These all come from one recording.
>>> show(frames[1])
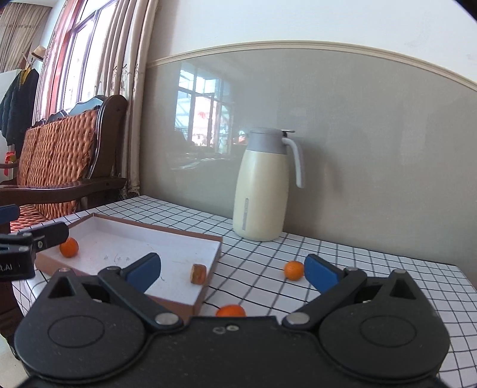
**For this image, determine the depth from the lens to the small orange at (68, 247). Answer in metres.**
0.342 meters

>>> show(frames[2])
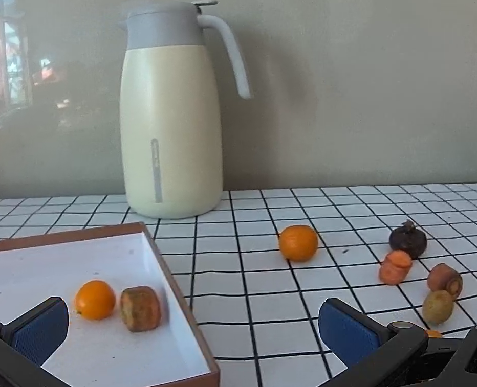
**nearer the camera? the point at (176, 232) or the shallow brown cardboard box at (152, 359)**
the shallow brown cardboard box at (152, 359)

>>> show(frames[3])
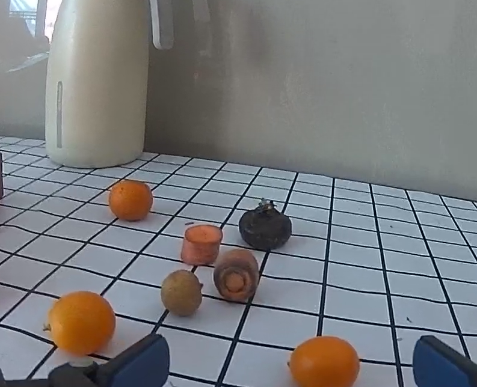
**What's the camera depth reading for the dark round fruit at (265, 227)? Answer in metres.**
0.357 meters

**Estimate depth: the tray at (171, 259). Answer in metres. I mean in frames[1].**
0.420 meters

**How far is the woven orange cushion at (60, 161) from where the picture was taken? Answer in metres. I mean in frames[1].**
0.814 meters

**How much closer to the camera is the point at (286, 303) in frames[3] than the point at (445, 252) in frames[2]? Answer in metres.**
0.098 meters

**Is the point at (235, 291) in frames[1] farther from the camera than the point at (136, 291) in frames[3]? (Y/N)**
Y

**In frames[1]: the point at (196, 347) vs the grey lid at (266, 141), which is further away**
the grey lid at (266, 141)

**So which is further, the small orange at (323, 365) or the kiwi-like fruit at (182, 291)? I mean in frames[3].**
the kiwi-like fruit

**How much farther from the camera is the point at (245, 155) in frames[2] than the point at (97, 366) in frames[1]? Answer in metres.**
0.577 meters

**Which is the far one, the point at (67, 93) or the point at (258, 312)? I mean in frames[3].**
the point at (67, 93)

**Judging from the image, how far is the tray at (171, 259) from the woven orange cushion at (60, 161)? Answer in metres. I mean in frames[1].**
0.867 meters

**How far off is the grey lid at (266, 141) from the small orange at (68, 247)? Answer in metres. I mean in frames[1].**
0.485 meters

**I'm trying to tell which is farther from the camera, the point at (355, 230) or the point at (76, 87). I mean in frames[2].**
the point at (76, 87)

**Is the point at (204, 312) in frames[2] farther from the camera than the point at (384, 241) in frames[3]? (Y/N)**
N

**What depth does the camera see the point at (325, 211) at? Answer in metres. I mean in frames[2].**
0.507 meters

